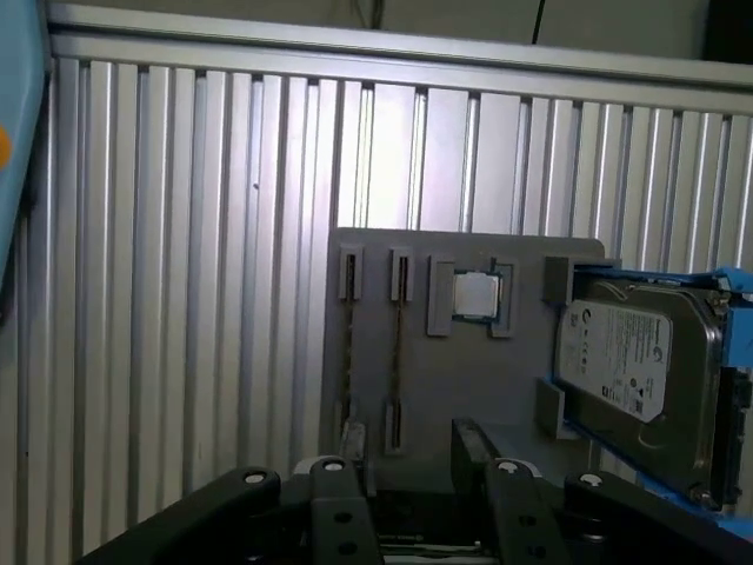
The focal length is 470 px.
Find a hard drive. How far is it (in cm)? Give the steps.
Pixel: (641, 376)
Edges: (641, 470), (663, 282)
Apparent span = √((663 - 641)² + (470 - 282)²) = 189 px
Real span ≈ 10.1 cm
Distance = focal length · real span / apparent span = 470 · 10.1 / 189 = 25.1 cm
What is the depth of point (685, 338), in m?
0.218
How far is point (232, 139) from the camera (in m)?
0.332
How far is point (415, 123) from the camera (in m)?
0.339
